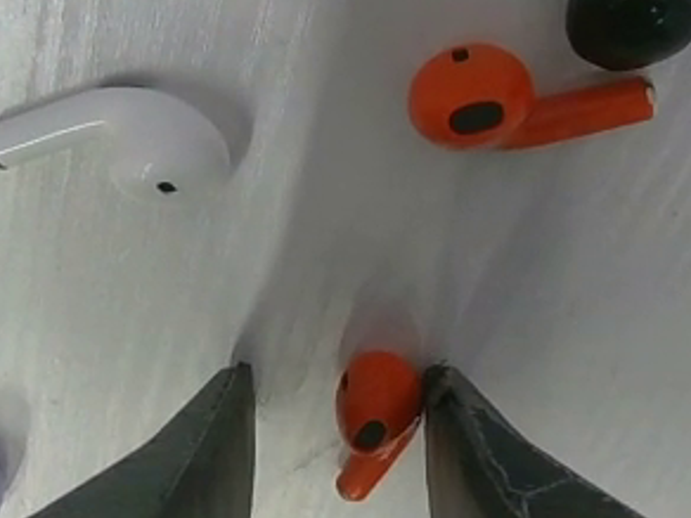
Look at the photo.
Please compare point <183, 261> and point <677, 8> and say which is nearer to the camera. point <677, 8>
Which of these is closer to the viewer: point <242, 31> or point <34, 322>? point <242, 31>
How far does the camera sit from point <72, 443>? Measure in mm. 157
